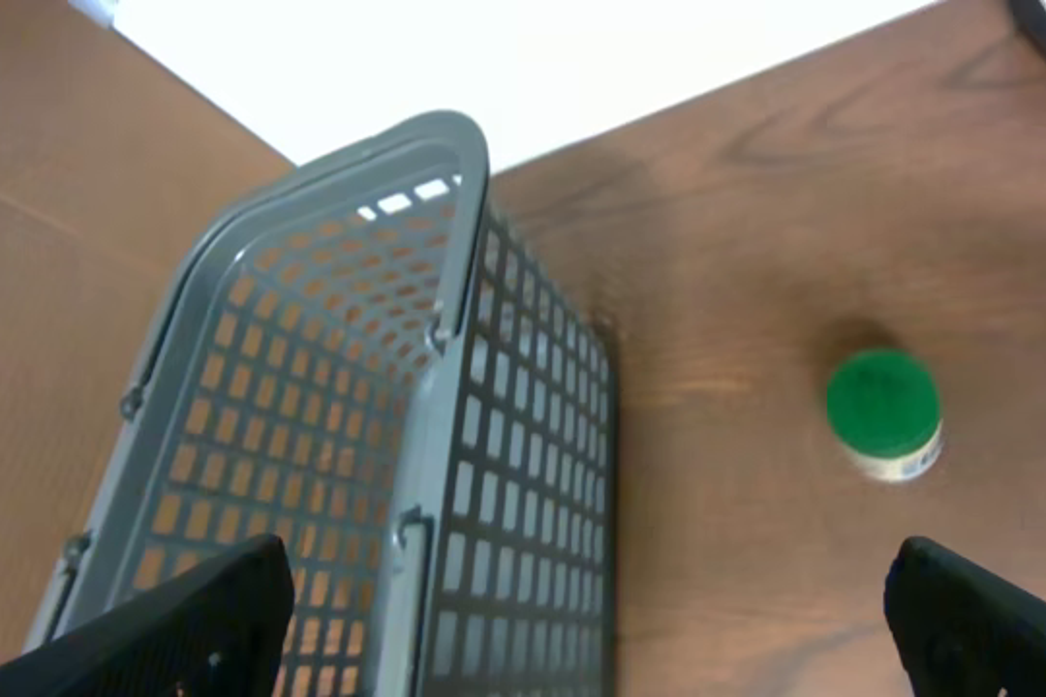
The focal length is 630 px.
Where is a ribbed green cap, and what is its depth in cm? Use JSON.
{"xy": [882, 390], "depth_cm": 38.8}
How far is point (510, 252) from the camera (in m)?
0.402
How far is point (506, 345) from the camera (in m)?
0.378
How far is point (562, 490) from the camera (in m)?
0.423
